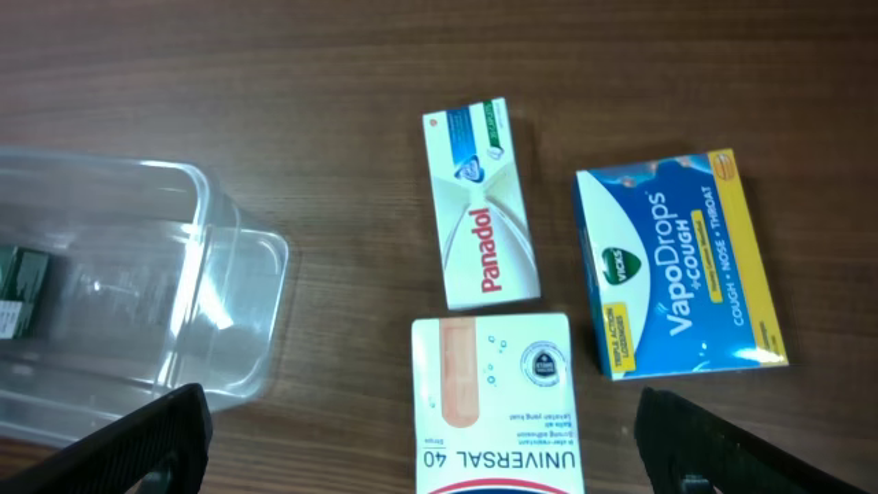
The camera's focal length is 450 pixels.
Seen through the front of a slide of this image, which side holds the container at (154, 321), left or right?
Answer:
Left
Pushing the green box at (22, 261) from its right side in the image, would it travel toward the middle or the edge of the photo?
Answer:
The edge
